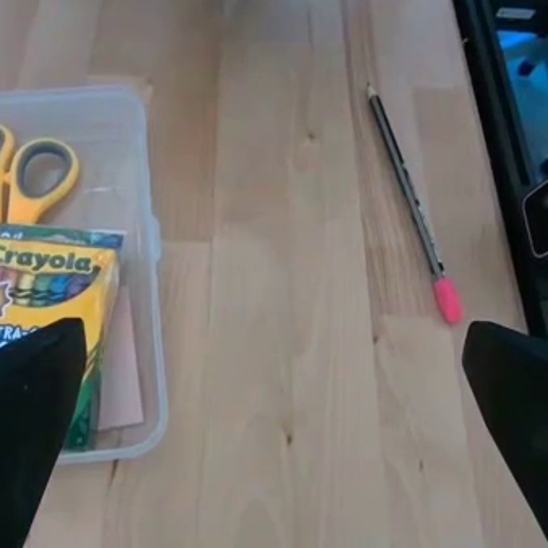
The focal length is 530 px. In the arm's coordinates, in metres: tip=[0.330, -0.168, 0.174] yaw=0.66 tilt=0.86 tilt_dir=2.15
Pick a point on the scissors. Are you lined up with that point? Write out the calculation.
Scissors: pixel (17, 206)
Going straight down, the gripper lands at: (212, 472)
Error right in the image ≈ -0.118 m
Error up in the image ≈ 0.143 m
Image right, in the arm's axes = (cos(yaw), sin(yaw)) = (cos(0.66), sin(0.66)) = (0.790, 0.613)
Image up, in the arm's axes = (-sin(yaw), cos(yaw)) = (-0.613, 0.790)
Move = error right × image right + error up × image up = -0.118 × (0.790, 0.613) + 0.143 × (-0.613, 0.790) = (-0.181, 0.041) m
Goal = tip + move = (0.330, -0.168) + (-0.181, 0.041) = (0.149, -0.127) m
Length of the move = √((-0.181)² + 0.041²) = 0.186 m
Lined up (within 0.02 m)? 0.186 ≥ 0.02, so no
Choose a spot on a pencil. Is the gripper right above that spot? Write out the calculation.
Pencil: pixel (449, 305)
Going straight down, the gripper lands at: (212, 472)
Error right in the image ≈ 0.138 m
Error up in the image ≈ 0.092 m
Image right, in the arm's axes = (cos(yaw), sin(yaw)) = (cos(0.66), sin(0.66)) = (0.790, 0.613)
Image up, in the arm's axes = (-sin(yaw), cos(yaw)) = (-0.613, 0.790)
Move = error right × image right + error up × image up = 0.138 × (0.790, 0.613) + 0.092 × (-0.613, 0.790) = (0.053, 0.157) m
Goal = tip + move = (0.330, -0.168) + (0.053, 0.157) = (0.383, -0.011) m
Length of the move = √(0.053² + 0.157²) = 0.166 m
Lined up (within 0.02 m)? 0.166 ≥ 0.02, so no
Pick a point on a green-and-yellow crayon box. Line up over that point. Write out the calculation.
Green-and-yellow crayon box: pixel (38, 282)
Going straight down, the gripper lands at: (212, 472)
Error right in the image ≈ -0.090 m
Error up in the image ≈ 0.080 m
Image right, in the arm's axes = (cos(yaw), sin(yaw)) = (cos(0.66), sin(0.66)) = (0.790, 0.613)
Image up, in the arm's axes = (-sin(yaw), cos(yaw)) = (-0.613, 0.790)
Move = error right × image right + error up × image up = -0.090 × (0.790, 0.613) + 0.080 × (-0.613, 0.790) = (-0.120, 0.008) m
Goal = tip + move = (0.330, -0.168) + (-0.120, 0.008) = (0.210, -0.160) m
Length of the move = √((-0.120)² + 0.008²) = 0.120 m
Lined up already (within 0.02 m)? 0.120 ≥ 0.02, so no
